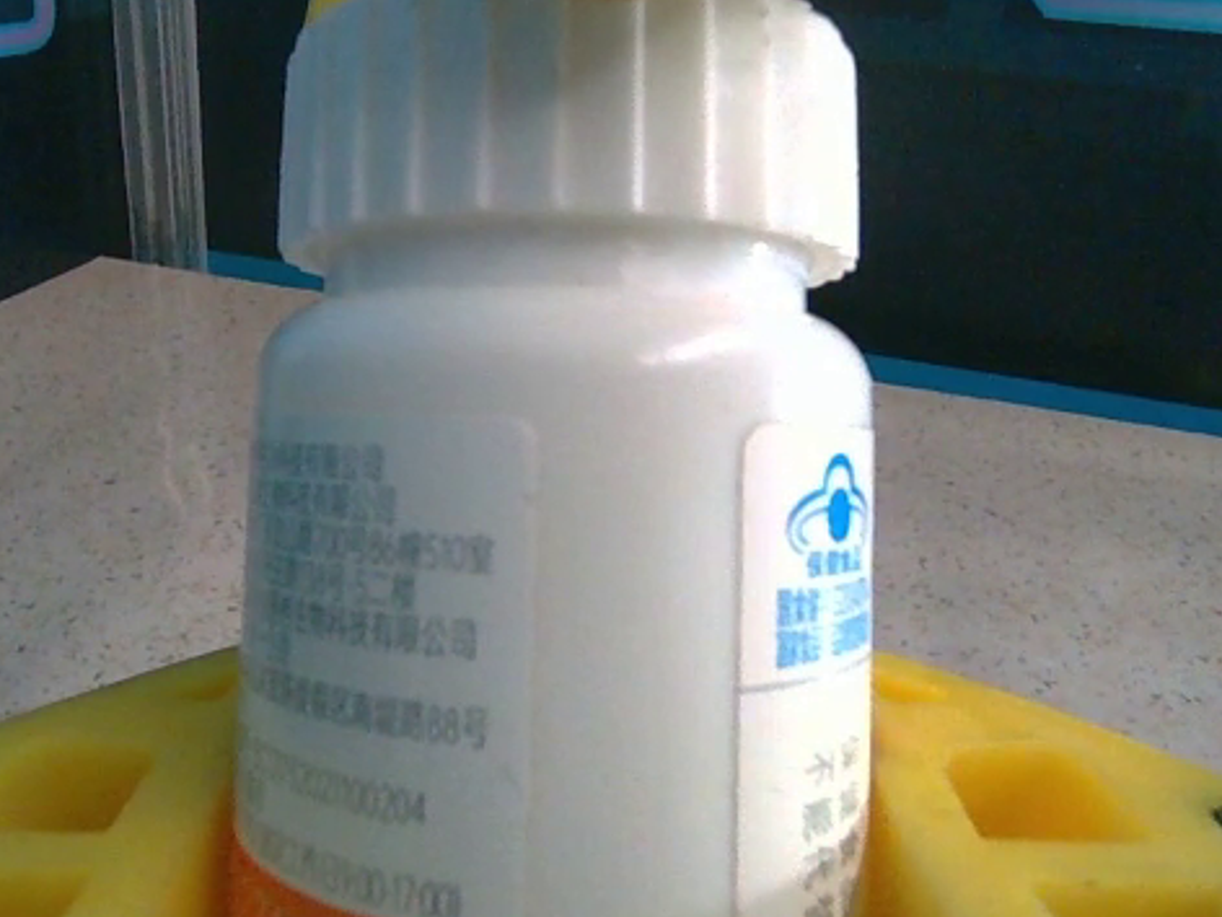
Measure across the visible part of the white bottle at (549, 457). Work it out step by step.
Physical span: about 3.7 cm
Edges: (257, 454), (871, 461)
Apparent span = sqrt((871 - 257)^2 + (461 - 454)^2) = 614 px
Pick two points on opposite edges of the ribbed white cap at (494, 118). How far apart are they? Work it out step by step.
Physical span: about 3.7 cm
Edges: (285, 113), (855, 127)
Apparent span = sqrt((855 - 285)^2 + (127 - 113)^2) = 570 px
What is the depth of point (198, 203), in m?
0.711
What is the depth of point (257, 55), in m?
0.668
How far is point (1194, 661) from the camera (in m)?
0.356
